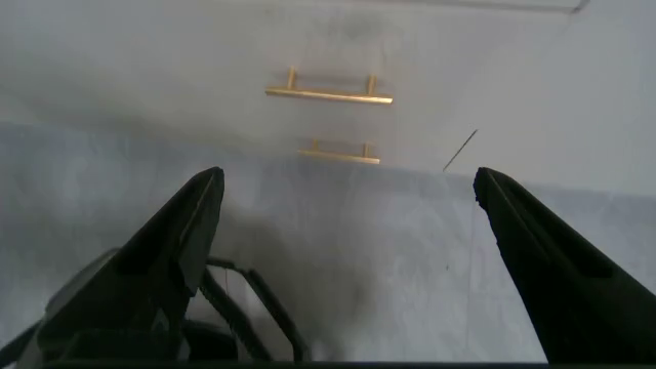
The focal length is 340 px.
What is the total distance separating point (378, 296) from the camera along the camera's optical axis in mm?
695

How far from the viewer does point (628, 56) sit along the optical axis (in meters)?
0.27

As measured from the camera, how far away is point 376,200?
71.9 cm

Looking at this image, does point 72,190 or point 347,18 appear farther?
point 72,190

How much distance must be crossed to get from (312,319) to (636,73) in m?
0.65

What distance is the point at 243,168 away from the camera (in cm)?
76.5

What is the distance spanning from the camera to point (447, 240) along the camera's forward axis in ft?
2.26

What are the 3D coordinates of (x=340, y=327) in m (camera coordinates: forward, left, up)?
(0.699, -0.029, -0.301)

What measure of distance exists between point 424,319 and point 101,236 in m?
0.74

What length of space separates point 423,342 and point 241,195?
1.619 feet

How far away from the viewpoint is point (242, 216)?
2.436ft

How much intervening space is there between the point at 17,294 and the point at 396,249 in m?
0.87

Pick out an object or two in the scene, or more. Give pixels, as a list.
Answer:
- drawers (328,96)

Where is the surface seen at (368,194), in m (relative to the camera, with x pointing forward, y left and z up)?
(0.724, -0.090, -0.023)

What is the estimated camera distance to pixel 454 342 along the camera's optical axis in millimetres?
664

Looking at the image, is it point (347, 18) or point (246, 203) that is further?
point (246, 203)

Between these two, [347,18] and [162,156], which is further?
[162,156]

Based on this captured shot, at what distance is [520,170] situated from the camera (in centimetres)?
53.1
